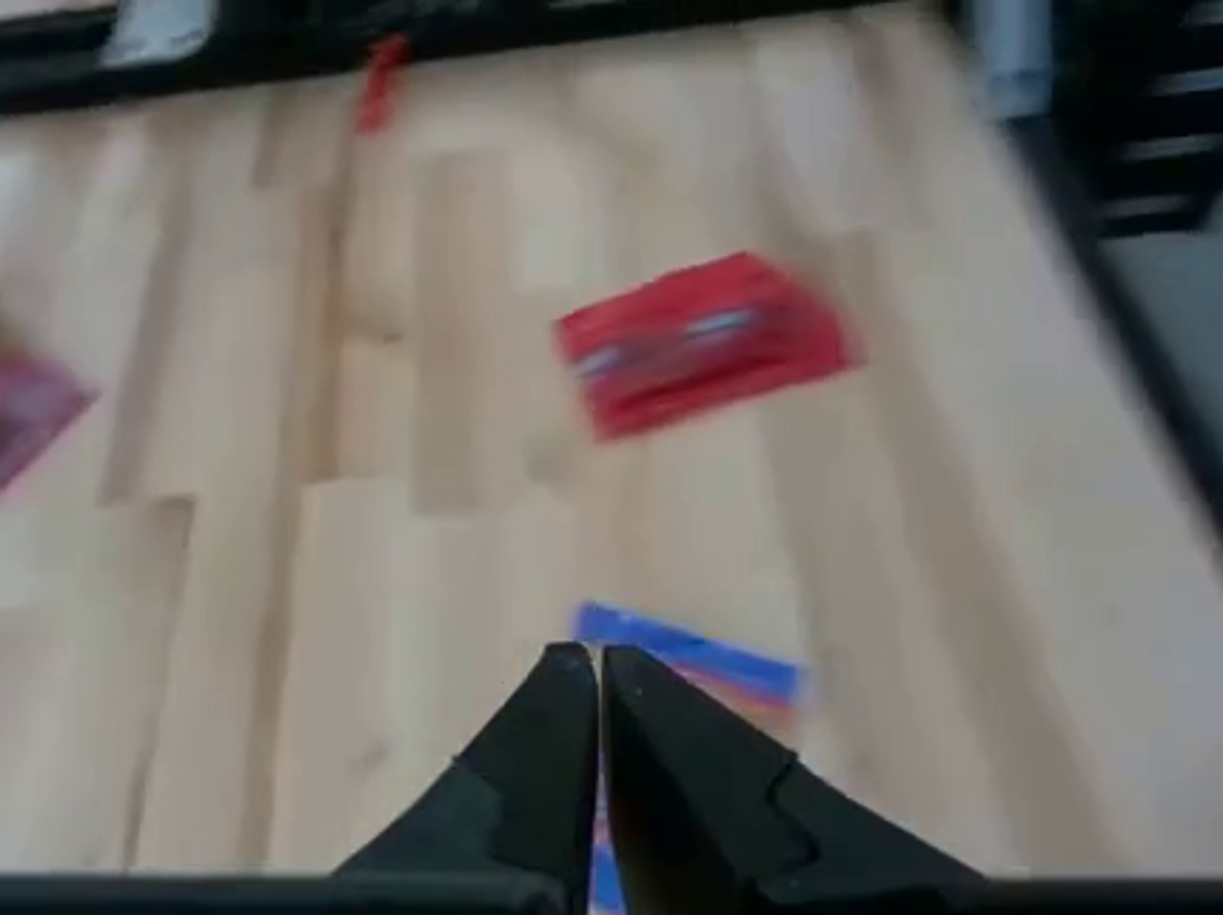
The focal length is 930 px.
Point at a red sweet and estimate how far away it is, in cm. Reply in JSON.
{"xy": [716, 337], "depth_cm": 36.5}
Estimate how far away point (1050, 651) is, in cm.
29.1
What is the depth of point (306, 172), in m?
0.46
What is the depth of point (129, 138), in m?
0.50
